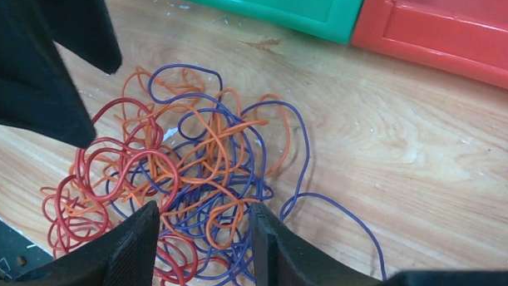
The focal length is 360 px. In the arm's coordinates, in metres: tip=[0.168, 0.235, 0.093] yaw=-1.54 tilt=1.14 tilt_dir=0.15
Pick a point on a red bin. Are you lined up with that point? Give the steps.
Red bin: at (479, 22)
Where the gripper would land if lowered straight down: (244, 227)
Error right in the picture ≈ 0.128 m
Error up in the picture ≈ 0.095 m
Picture right, in the arm's axes = (cos(yaw), sin(yaw)) = (cos(-1.54), sin(-1.54)) = (0.031, -1.000)
Picture up, in the arm's axes = (-sin(yaw), cos(yaw)) = (1.000, 0.031)
Move = error right × picture right + error up × picture up = 0.128 × (0.031, -1.000) + 0.095 × (1.000, 0.031) = (0.099, -0.125) m
Goal = tip + move = (0.168, 0.235) + (0.099, -0.125) = (0.267, 0.110) m
Length of the move = √(0.099² + (-0.125)²) = 0.159 m
Lined up (within 0.02 m)? 0.159 ≥ 0.02, so no
